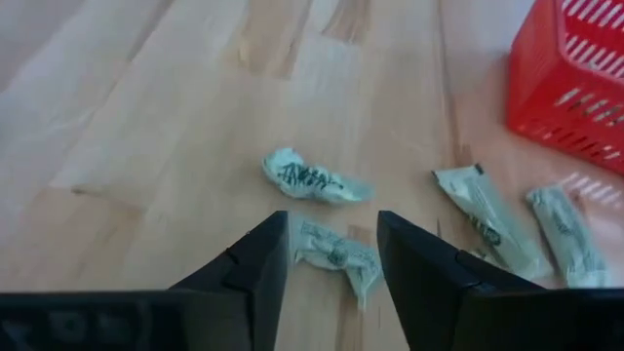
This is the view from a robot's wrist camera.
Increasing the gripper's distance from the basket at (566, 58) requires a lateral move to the left.
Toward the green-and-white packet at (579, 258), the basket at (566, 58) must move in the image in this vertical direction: down.
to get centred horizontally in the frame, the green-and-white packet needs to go left.
